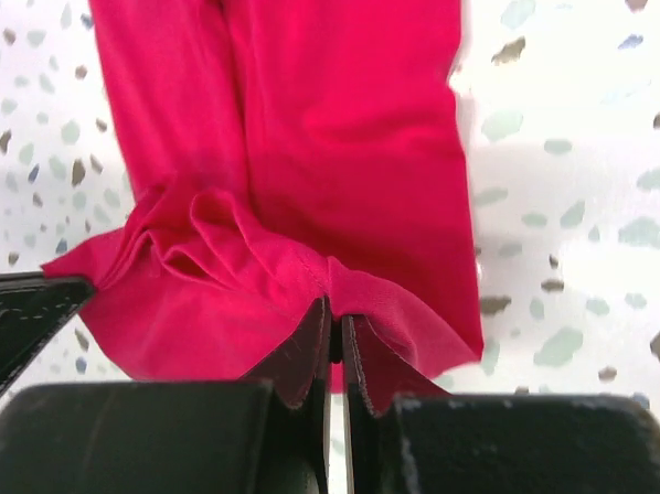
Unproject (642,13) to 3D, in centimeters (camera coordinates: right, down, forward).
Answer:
(12.9, -9.6, 17.6)

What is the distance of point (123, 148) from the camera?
0.279 metres

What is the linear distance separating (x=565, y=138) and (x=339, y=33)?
0.120 meters

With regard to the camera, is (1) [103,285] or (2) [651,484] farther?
(1) [103,285]

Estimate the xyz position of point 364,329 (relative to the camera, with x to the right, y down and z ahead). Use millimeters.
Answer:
(9, 21, 112)

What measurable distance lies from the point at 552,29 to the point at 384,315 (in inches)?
5.87

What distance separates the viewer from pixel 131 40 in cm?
26.1

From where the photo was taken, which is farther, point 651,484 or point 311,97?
point 311,97

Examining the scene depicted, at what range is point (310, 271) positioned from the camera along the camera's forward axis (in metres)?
0.168

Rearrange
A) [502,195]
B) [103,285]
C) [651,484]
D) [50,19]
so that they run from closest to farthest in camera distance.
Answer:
1. [651,484]
2. [502,195]
3. [103,285]
4. [50,19]

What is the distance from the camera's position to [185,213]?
23.9 cm

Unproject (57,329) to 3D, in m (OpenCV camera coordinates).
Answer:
(-0.138, 0.042, 0.220)

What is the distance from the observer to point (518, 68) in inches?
7.75

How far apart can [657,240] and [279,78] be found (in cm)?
19.9

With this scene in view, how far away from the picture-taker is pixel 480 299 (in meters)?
0.229

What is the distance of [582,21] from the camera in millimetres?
184

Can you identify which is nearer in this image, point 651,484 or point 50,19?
point 651,484

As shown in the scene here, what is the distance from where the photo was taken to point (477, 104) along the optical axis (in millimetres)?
207

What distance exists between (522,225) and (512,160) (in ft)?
0.106

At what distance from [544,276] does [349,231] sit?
0.334 feet

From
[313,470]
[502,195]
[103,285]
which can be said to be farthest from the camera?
[103,285]

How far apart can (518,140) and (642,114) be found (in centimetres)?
5.1

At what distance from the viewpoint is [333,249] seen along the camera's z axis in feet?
0.779
